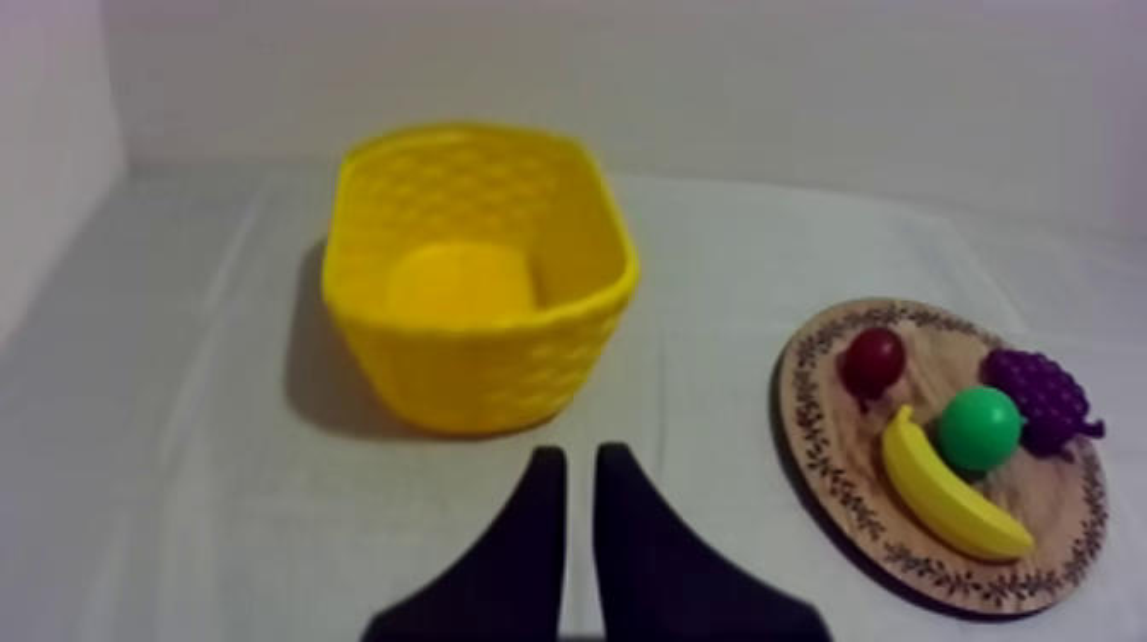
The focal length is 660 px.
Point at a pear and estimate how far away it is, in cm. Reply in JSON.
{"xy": [978, 427], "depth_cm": 41.7}
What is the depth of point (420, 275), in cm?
53.8
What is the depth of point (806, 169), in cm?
72.4
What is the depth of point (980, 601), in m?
0.352
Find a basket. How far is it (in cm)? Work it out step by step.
Position in the image: (477, 367)
Edge pixels: (323, 279), (637, 279)
Size in the image = 637 − 323 = 314 px
True size ≈ 18.3 cm
Depth = focal length × true size / size in the image = 660 × 18.3 / 314 = 38.5 cm
